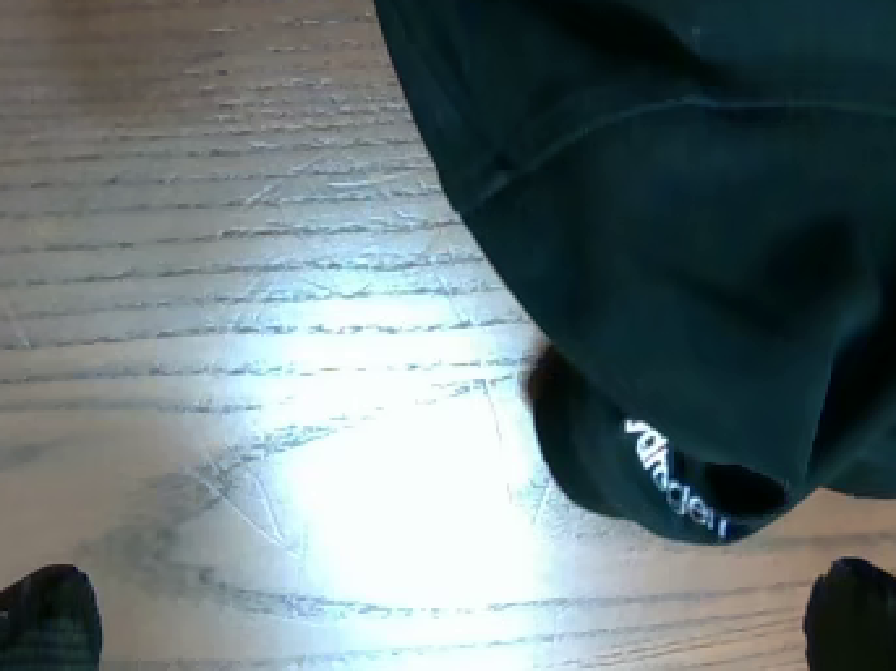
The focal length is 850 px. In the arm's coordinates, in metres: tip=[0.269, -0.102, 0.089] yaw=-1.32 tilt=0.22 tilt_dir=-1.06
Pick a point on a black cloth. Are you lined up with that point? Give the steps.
Black cloth: at (847, 82)
Spot straight below the gripper: (357, 282)
Error right in the image ≈ 0.110 m
Error up in the image ≈ 0.042 m
Image right, in the arm's axes = (cos(yaw), sin(yaw)) = (cos(-1.32), sin(-1.32)) = (0.248, -0.969)
Image up, in the arm's axes = (-sin(yaw), cos(yaw)) = (0.969, 0.248)
Move = error right * image right + error up * image up = 0.110 * (0.248, -0.969) + 0.042 * (0.969, 0.248) = (0.068, -0.096) m
Target = tip + move = (0.269, -0.102) + (0.068, -0.096) = (0.337, -0.198) m
Length of the move = sqrt(0.068^2 + (-0.096)^2) = 0.118 m
Lined up (within 0.02 m)? 0.118 >= 0.02, so no
